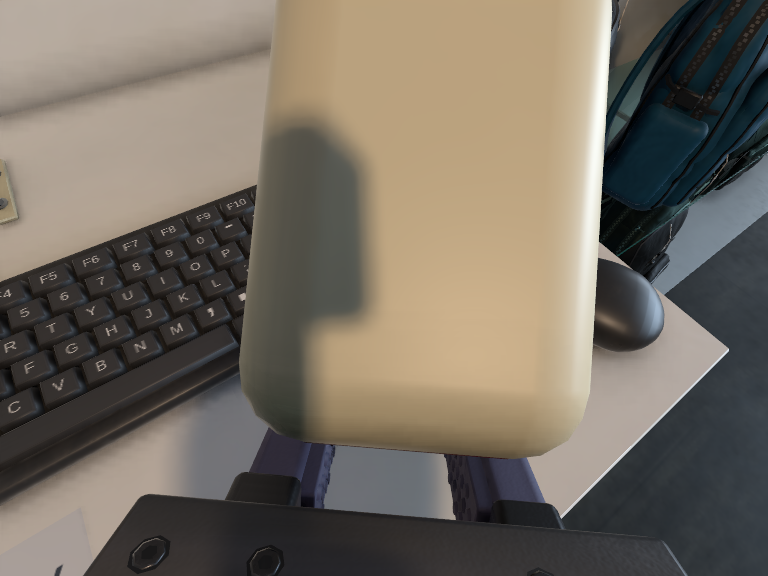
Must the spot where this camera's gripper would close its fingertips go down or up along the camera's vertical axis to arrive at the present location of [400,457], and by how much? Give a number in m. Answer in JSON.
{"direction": "down", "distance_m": 0.086}

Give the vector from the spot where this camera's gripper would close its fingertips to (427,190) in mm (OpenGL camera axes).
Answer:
(2, 26, 116)

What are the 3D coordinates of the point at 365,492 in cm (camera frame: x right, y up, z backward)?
(-1.0, -11.4, -20.9)

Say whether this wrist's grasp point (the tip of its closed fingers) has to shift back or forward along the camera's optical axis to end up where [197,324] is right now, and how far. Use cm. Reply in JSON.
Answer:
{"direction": "forward", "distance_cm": 7.3}

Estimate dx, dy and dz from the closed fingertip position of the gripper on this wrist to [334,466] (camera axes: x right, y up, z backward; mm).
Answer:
(-33, -90, -47)

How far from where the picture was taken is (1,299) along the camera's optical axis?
0.232m

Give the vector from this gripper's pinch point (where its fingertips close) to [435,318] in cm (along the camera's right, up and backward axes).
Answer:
(0.3, 0.8, 11.7)

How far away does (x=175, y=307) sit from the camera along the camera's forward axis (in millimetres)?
239

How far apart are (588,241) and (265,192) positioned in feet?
0.155

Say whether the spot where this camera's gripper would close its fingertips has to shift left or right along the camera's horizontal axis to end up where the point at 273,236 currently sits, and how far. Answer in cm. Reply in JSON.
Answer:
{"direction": "left", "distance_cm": 2.0}

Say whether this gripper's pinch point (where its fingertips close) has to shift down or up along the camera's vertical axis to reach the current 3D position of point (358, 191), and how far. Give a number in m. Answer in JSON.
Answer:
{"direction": "up", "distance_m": 0.026}

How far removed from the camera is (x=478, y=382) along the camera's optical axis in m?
0.050

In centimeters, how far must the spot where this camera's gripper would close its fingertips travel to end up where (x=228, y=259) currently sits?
14.9

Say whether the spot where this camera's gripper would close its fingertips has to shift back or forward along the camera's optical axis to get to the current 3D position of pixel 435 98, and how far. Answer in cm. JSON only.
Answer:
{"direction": "back", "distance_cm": 11.6}

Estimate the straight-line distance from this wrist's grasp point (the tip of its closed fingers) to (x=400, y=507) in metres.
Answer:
0.114

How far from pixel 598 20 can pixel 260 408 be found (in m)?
0.075

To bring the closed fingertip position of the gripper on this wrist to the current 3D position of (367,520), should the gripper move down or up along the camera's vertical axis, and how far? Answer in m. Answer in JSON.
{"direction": "down", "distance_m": 0.022}

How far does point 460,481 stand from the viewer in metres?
0.083

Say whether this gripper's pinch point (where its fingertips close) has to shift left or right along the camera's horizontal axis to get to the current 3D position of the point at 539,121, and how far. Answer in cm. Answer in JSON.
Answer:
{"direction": "right", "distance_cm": 1.7}

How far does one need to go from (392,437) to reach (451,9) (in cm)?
6.1
